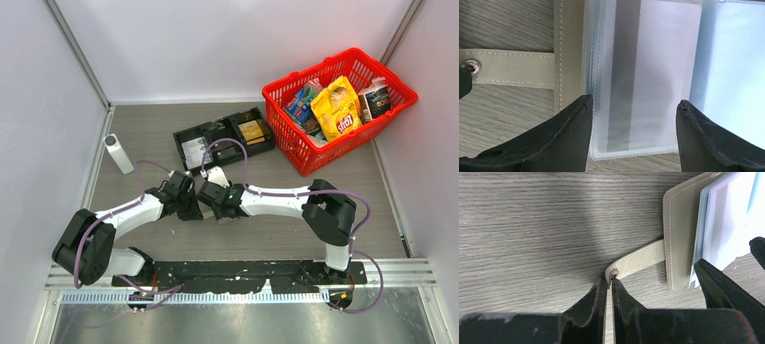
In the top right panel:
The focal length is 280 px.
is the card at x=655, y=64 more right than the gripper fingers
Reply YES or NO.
YES
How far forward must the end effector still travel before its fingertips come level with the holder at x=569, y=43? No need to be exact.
The axial distance from the jaws to the holder at x=569, y=43 is 3 cm.
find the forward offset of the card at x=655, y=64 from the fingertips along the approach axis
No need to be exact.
Only counting the approach direction, the card at x=655, y=64 is forward of the fingertip plane by 2 cm.
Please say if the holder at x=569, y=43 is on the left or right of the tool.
Relative to the end effector, the holder at x=569, y=43 falls on the left.
